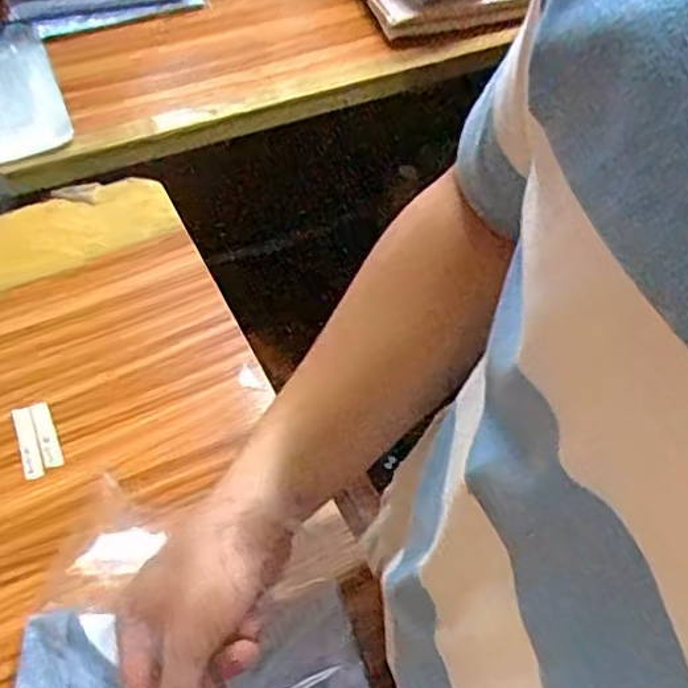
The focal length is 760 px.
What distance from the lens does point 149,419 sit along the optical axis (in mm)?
597

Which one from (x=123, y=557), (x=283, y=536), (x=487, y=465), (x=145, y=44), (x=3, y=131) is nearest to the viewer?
(x=487, y=465)

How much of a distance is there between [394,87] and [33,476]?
0.622 metres

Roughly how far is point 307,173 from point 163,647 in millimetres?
667

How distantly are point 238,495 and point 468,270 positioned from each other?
177 mm

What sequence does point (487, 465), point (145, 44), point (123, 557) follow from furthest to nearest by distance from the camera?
1. point (145, 44)
2. point (123, 557)
3. point (487, 465)

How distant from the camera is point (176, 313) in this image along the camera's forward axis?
662mm

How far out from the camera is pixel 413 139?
988 millimetres

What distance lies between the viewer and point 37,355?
626 mm

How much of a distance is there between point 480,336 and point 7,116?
60.2 cm

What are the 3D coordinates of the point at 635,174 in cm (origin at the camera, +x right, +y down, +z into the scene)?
(8.0, -4.6, 20.6)

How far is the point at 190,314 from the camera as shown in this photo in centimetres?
66.1

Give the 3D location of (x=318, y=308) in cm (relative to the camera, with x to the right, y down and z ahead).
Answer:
(-3.5, -5.1, 107.3)

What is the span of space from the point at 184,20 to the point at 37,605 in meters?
0.728

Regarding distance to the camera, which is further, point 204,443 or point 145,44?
point 145,44

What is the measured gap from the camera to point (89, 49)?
2.969 feet

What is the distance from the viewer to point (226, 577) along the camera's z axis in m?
0.412

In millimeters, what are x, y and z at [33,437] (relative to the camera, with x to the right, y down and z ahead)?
(-232, 70, 578)

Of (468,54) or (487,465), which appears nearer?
(487,465)

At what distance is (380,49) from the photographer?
0.926 meters

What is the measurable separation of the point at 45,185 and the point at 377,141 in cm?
40.3

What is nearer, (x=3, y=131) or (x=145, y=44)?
(x=3, y=131)

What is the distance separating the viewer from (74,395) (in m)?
0.610
